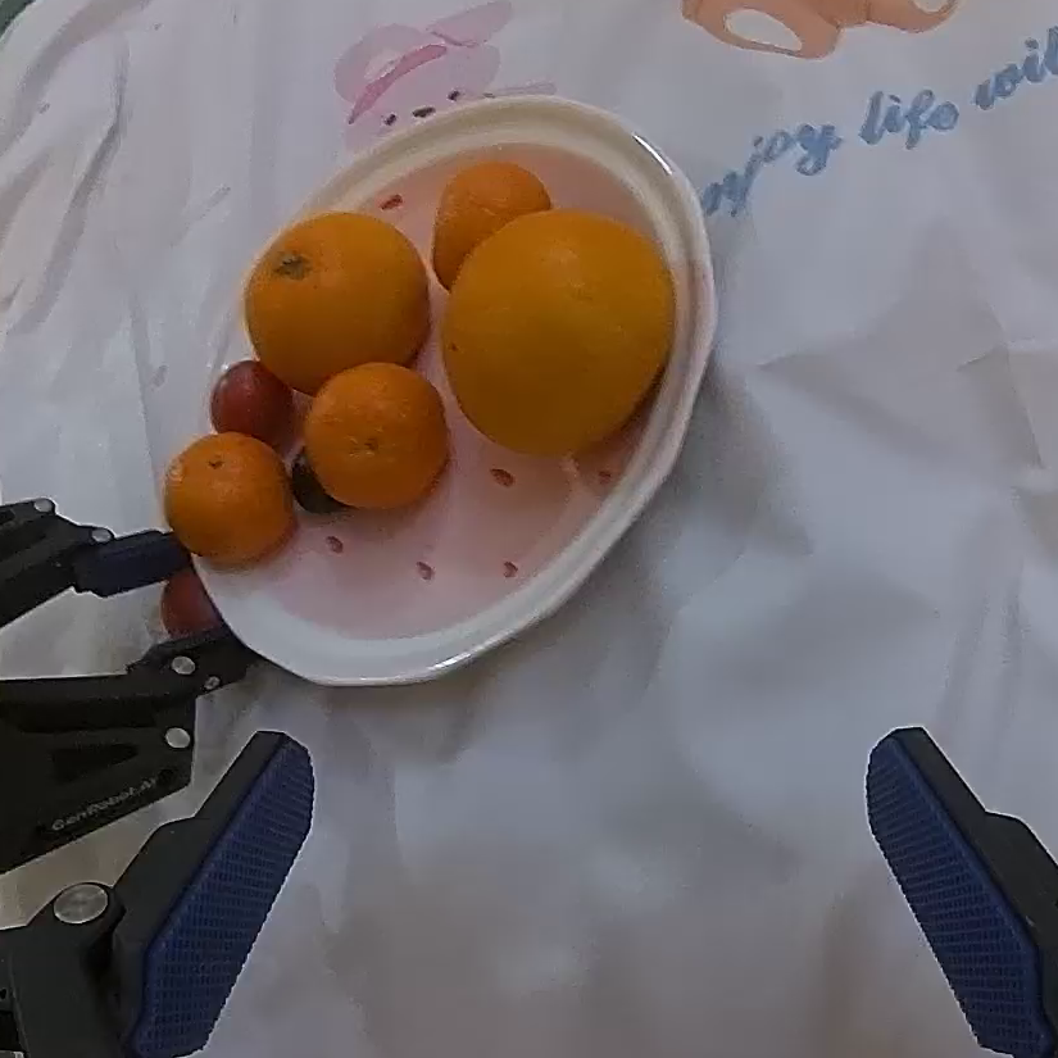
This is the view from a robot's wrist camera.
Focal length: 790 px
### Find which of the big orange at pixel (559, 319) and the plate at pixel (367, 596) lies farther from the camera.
plate

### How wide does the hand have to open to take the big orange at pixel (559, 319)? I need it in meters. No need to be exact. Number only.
0.05

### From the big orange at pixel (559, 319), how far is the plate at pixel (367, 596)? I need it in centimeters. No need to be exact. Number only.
11

